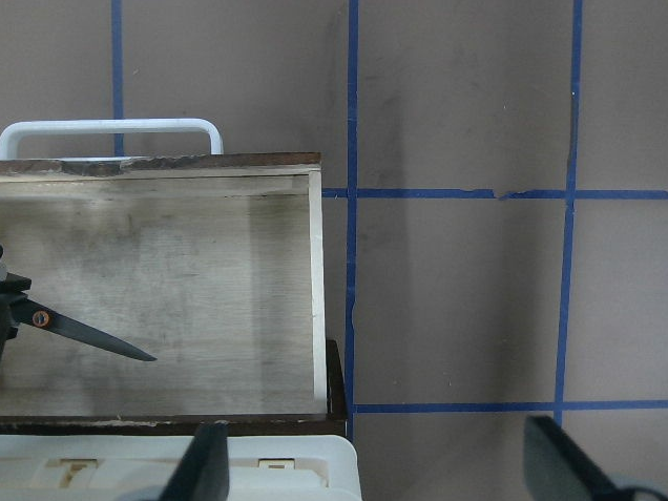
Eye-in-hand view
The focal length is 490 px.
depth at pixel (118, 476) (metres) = 0.290
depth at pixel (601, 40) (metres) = 0.515
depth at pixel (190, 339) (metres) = 0.414
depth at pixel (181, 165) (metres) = 0.349
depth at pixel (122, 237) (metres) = 0.410
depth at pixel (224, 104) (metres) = 0.512
